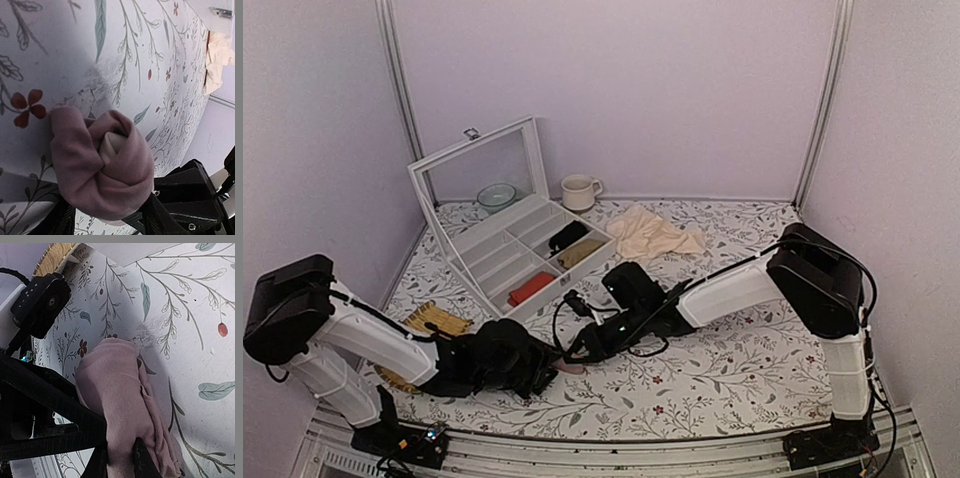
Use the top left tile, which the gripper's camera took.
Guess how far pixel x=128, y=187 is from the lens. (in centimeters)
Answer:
6.2 centimetres
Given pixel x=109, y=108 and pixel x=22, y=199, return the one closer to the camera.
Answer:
pixel x=22, y=199
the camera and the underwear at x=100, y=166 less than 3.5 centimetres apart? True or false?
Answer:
false
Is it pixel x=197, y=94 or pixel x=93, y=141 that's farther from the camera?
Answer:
pixel x=197, y=94
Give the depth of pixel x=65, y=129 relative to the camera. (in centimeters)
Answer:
6.0 centimetres
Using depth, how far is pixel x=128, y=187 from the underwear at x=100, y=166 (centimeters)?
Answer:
1.4 centimetres
